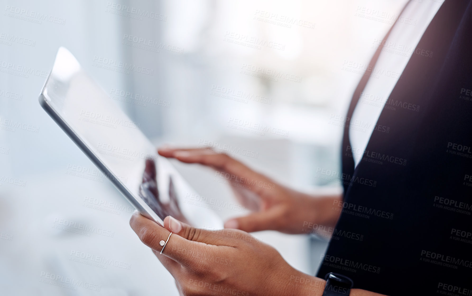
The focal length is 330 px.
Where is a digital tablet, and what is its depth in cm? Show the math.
Position in the image: (118, 146)
Edges: (50, 74), (212, 228)
Apparent span = sqrt((212 - 50)^2 + (228 - 74)^2) = 224 px
True span: about 21.5 cm
Distance = focal length * true span / apparent span = 330 * 21.5 / 224 = 31.7 cm
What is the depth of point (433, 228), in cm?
36.6
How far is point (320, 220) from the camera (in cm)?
47.9
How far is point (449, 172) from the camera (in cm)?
35.6
